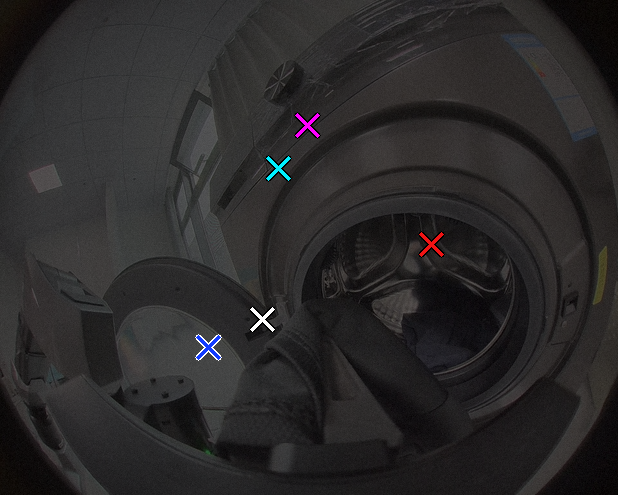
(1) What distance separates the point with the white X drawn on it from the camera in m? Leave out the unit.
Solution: 0.261
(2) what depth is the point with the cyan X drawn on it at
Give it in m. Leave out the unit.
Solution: 0.197
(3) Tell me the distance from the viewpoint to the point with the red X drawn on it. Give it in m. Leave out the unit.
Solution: 0.339
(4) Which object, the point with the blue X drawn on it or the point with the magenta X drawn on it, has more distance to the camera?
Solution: point with the blue X drawn on it
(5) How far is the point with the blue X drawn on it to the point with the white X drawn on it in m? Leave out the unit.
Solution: 0.102
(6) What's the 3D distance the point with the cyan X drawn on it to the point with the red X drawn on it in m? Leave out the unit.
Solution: 0.368
